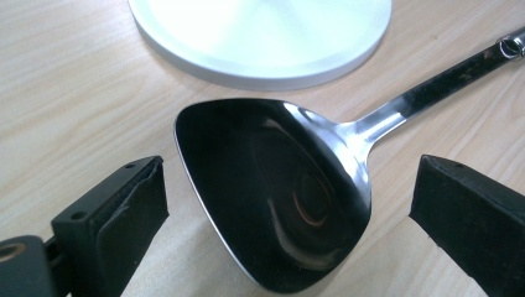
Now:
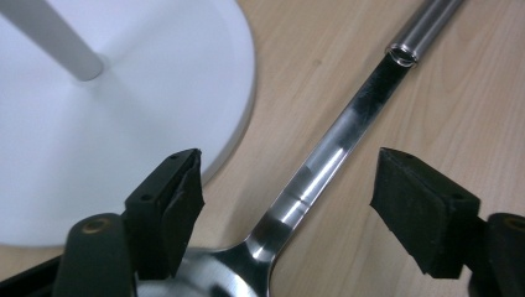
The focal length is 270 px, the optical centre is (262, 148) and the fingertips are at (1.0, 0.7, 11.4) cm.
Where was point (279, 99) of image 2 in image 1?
[397, 50]
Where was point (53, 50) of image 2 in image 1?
out of view
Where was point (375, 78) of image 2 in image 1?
[483, 56]
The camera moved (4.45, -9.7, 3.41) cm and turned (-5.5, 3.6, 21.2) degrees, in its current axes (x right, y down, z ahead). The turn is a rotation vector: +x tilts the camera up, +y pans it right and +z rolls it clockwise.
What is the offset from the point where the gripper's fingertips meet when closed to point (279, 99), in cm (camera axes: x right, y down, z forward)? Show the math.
Same point in image 1: (397, 50)
Lens distortion: small
Without the rotation = (397, 50) rotated by (5.5, -3.6, -21.2) degrees = (333, -18)
Parallax in y = -18 - 99 = -117 px
Pixels from centre = -18 - 148 = -166 px
Depth = (focal length * move down - pixels from centre * move ahead) / parallax = (270 * (-9.7) - (-166) * 3.41) / (-117) = (-2619 - (-566.06)) / (-117) = -2052.94 / (-117) = 17.5 cm
Right of the camera = (x - centre x) * depth / focal length = (279 - 262) * 17.5 / 270 = 1.1 cm
Down from the camera = (y - centre y) * depth / focal length = (99 - 148) * 17.5 / 270 = -3.2 cm
Offset = (right, down, depth) - fingertips = (1.1, -3.2, 17.5) - (1.0, 0.7, 11.4) = (0.1, -3.9, 6.1) cm
Between the fingers? no
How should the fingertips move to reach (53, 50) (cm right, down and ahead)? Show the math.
Same point in image 1: out of view, so can't triangulate
Depth ~ 14.2 cm
Right of the camera ~ -11.1 cm
Down from the camera ~ -5.3 cm
Offset = (right, down, depth) - fingertips = (-11.1, -5.3, 14.2) - (1.0, 0.7, 11.4) = (-12.1, -6.0, 2.8) cm
Between the fingers? no
